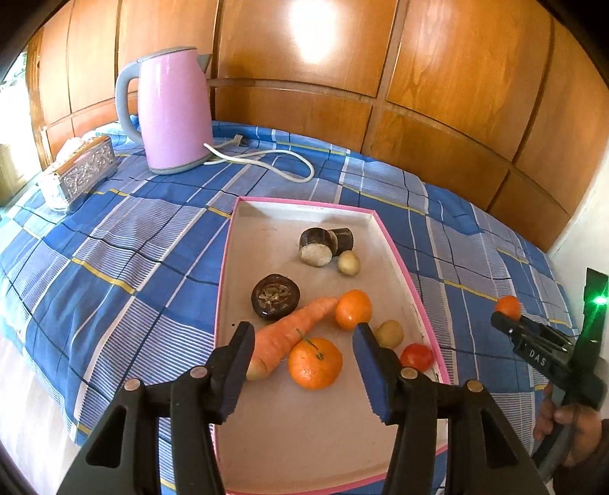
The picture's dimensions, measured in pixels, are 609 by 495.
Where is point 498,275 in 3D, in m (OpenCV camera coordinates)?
(0.350, 0.017, 0.309)

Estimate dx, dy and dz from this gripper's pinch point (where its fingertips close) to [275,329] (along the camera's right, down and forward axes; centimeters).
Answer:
(-2.0, 1.4, 4.1)

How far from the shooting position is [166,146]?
325mm

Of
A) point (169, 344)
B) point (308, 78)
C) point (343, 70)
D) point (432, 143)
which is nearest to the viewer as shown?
point (169, 344)

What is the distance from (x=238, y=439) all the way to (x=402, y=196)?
440 mm

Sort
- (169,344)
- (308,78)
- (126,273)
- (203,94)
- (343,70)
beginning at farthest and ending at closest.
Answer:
(308,78) → (343,70) → (203,94) → (126,273) → (169,344)

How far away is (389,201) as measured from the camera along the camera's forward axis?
392mm

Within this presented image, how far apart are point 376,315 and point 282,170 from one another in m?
0.306

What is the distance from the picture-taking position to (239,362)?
0.087m

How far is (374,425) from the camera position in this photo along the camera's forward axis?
0.497 ft

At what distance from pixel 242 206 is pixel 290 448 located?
26.3cm

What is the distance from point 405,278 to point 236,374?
8.22 inches

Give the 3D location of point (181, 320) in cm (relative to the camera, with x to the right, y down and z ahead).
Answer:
(-11.3, 5.2, 19.4)

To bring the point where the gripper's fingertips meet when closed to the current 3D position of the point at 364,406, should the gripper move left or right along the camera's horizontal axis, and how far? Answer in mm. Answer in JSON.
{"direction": "right", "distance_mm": 51}

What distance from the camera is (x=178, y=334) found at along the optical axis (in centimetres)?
18.4

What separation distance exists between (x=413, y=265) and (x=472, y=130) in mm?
390

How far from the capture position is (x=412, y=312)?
22.0 centimetres

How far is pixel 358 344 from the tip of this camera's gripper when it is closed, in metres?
0.037

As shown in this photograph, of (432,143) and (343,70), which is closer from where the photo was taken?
(343,70)

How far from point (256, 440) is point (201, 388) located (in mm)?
109

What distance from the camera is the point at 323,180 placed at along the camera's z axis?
39.2 cm

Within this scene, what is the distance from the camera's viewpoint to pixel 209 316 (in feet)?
0.662

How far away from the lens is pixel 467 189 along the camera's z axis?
0.465 meters

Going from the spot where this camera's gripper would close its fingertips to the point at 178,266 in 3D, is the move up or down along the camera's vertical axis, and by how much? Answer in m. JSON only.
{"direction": "up", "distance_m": 0.033}

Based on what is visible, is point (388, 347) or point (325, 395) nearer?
point (325, 395)

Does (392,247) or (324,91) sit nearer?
(392,247)

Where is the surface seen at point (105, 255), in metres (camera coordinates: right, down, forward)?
(-0.254, -0.012, 0.222)
